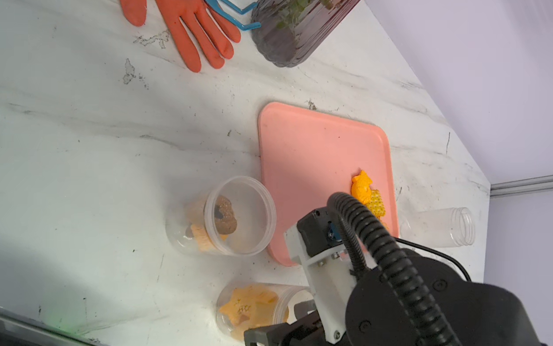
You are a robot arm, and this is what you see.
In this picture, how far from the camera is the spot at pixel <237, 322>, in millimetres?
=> 313 mm
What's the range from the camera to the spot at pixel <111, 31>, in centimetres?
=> 33.6 cm
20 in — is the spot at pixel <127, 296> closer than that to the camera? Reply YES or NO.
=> YES
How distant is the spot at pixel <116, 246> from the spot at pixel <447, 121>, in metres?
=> 0.830 m
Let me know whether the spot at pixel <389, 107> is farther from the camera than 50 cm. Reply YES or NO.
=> YES
